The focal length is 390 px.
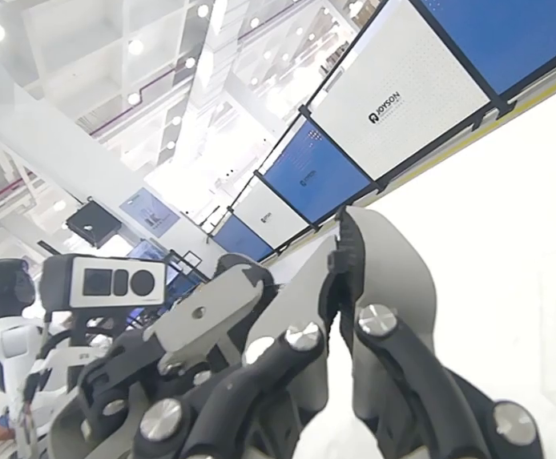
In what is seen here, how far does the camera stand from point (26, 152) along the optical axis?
533.1 centimetres

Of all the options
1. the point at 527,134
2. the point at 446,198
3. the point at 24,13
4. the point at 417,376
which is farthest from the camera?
the point at 24,13

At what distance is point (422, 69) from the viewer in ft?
7.458

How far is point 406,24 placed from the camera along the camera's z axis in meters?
2.174

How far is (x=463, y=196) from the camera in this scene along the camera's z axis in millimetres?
431

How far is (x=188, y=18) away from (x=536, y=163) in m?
7.901

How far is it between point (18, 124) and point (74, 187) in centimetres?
101.3

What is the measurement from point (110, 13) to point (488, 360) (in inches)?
289.46

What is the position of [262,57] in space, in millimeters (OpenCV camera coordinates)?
(-146, -3369, 7325)

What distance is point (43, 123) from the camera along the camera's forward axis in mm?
5445

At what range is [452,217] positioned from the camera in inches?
16.52

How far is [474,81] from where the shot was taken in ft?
6.960

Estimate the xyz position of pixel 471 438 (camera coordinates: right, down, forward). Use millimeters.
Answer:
(36, 38, 59)

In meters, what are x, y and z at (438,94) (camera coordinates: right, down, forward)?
(1.125, -0.925, 2.307)

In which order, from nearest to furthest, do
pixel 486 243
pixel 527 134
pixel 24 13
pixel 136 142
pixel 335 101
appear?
pixel 486 243 → pixel 527 134 → pixel 335 101 → pixel 24 13 → pixel 136 142

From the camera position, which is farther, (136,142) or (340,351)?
(136,142)

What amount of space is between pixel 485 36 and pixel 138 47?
6254 mm

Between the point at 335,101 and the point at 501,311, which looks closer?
the point at 501,311

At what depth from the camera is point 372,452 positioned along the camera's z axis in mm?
261

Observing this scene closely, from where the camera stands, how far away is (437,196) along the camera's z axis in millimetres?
498

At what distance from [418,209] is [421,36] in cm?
213.9

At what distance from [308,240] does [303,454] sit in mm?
3624

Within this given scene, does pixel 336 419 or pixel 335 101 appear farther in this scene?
pixel 335 101
